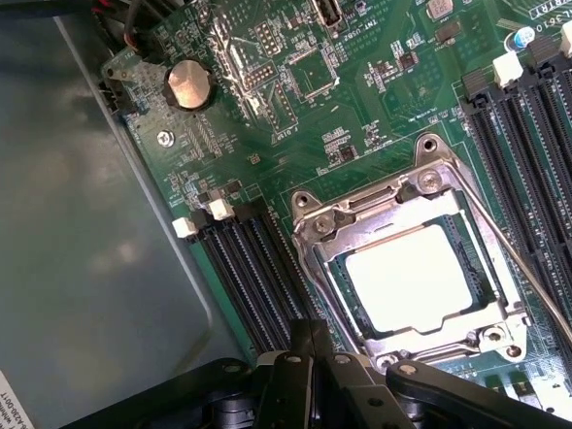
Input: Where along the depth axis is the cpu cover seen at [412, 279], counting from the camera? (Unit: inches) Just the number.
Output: 6.2
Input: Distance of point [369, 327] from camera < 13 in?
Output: Yes.
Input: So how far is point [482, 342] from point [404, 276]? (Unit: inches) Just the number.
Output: 1.7
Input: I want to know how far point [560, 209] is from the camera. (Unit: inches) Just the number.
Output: 5.6
